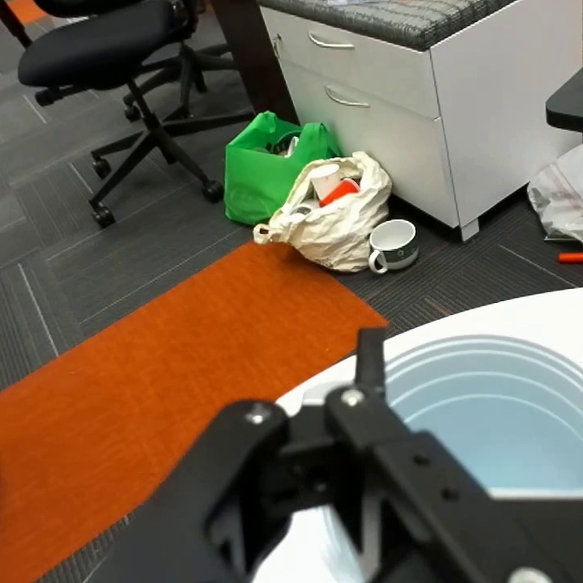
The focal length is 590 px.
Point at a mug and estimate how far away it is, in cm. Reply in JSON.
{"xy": [400, 257], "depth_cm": 141.2}
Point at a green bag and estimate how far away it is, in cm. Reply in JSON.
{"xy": [251, 186], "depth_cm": 161.0}
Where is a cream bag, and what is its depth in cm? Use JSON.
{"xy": [337, 230], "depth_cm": 140.8}
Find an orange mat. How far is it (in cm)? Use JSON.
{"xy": [180, 365], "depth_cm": 135.8}
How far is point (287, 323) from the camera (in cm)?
138.7
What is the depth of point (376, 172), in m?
1.49
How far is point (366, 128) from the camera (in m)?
1.47
